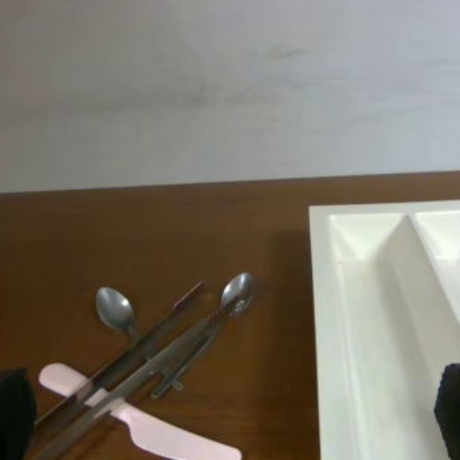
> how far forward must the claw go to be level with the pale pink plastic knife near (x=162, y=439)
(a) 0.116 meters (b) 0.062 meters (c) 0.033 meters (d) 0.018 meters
a
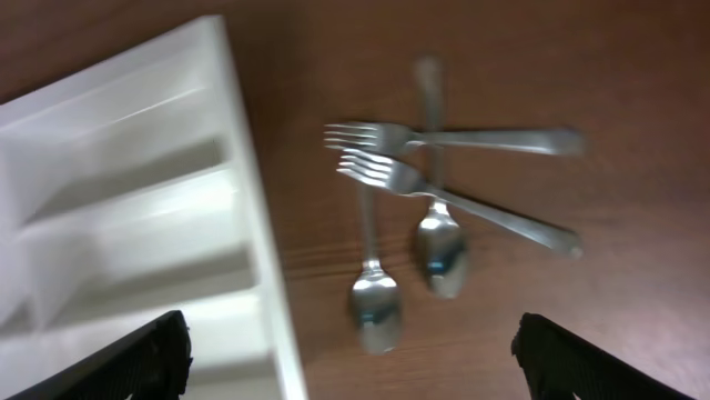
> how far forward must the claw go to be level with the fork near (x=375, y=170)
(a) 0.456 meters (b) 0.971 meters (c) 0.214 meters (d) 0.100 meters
c
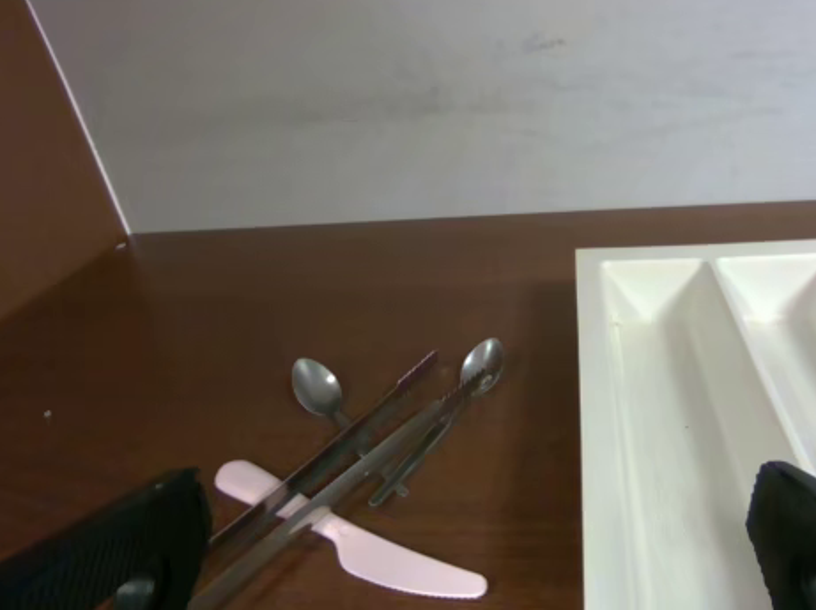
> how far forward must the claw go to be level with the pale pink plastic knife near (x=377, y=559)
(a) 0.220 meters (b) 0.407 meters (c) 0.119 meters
c
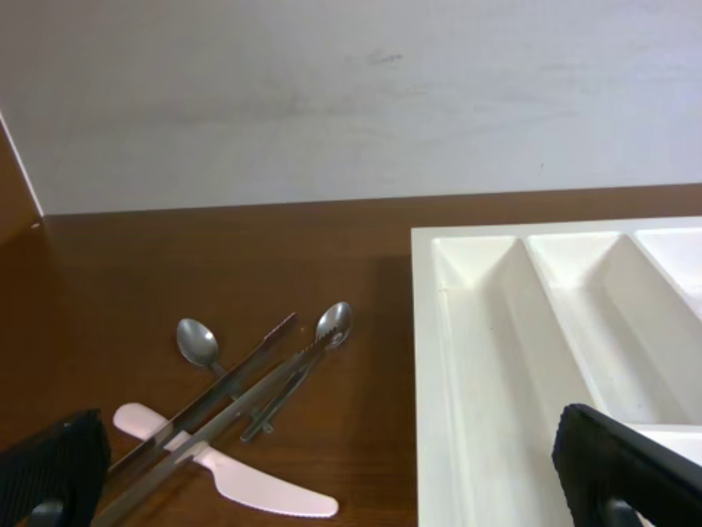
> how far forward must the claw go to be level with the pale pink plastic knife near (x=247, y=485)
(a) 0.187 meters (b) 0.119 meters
b
